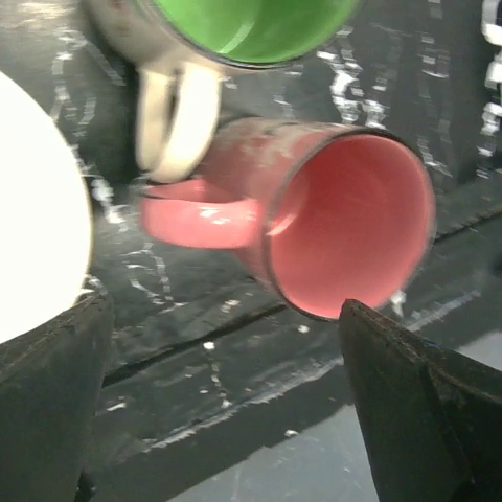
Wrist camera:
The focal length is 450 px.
**Question:** Someone ordered these by distance from the lens, farthest first: the green-lined mug seen at (x=191, y=41), then the pink ceramic mug seen at (x=305, y=196). Is that correct or wrong?
**Answer:** wrong

**Question:** If the pink ceramic mug seen at (x=305, y=196) got shoved toward the green-lined mug seen at (x=191, y=41), would it move to the right from the camera's view?
**Answer:** no

**Question:** To carry the pink ceramic mug seen at (x=305, y=196) over to the green-lined mug seen at (x=191, y=41), should the arm head toward the left side of the frame?
**Answer:** yes

**Question:** Were the photo printed and hung upside down on a wall, which of the pink ceramic mug seen at (x=305, y=196) or the green-lined mug seen at (x=191, y=41) would be seen nearer the floor?
**Answer:** the green-lined mug

